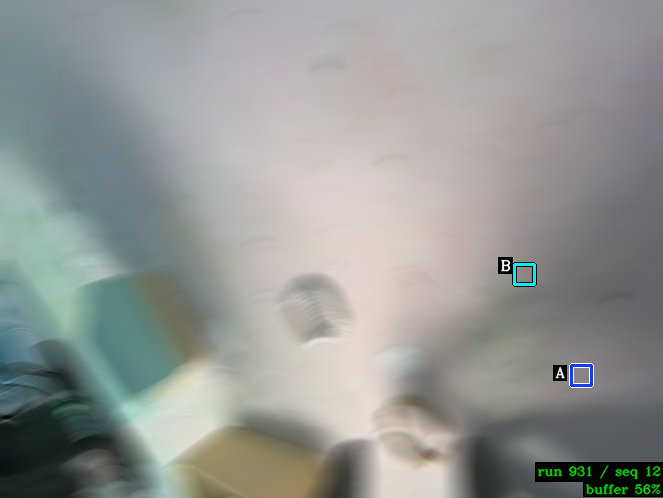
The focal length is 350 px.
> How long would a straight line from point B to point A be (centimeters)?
2.3 centimetres
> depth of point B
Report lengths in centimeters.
6.7 centimetres
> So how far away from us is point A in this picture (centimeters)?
6.4 centimetres
